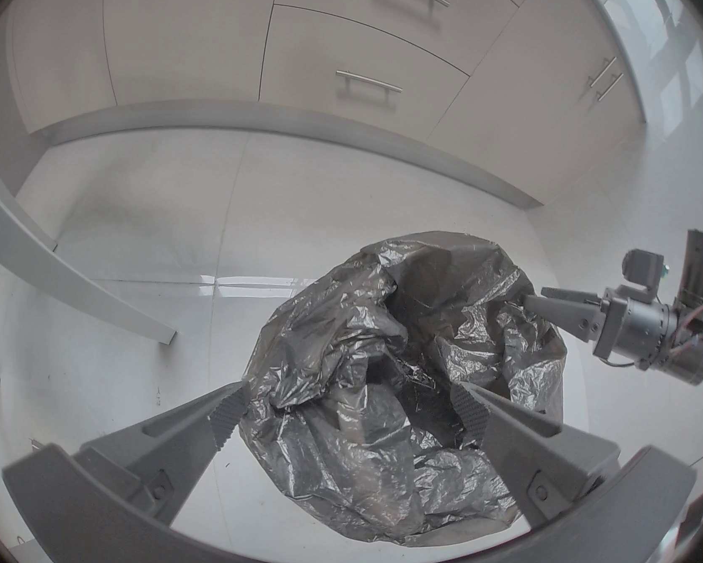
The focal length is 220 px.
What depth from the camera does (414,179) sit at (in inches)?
25.25

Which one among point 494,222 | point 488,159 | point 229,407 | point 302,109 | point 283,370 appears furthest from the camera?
point 494,222

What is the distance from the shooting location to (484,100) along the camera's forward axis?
1.336 feet

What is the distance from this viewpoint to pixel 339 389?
94mm

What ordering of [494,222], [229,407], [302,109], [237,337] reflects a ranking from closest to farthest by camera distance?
[229,407] → [237,337] → [302,109] → [494,222]

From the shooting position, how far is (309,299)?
0.411 ft

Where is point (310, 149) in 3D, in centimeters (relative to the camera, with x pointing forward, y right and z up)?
(53.6, -11.2, 36.5)

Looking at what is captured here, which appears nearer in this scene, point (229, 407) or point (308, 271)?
point (229, 407)

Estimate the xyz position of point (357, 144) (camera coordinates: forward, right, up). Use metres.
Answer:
(0.596, 0.020, 0.417)

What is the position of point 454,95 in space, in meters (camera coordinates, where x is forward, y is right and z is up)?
(0.406, 0.260, 0.460)

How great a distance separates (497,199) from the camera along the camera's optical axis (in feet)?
2.785

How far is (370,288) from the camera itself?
122 millimetres

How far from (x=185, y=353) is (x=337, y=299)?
295 millimetres

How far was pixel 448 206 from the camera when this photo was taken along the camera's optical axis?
2.117 feet

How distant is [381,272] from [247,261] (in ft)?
0.996

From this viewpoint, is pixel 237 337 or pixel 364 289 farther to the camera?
pixel 237 337

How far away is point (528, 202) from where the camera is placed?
873mm

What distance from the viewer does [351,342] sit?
10.1 centimetres

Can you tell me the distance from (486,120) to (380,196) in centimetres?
39.1

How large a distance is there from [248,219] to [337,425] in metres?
0.404

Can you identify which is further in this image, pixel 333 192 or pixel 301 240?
pixel 333 192

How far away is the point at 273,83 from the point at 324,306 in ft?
1.730

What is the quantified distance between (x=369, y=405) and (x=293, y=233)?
1.218 ft
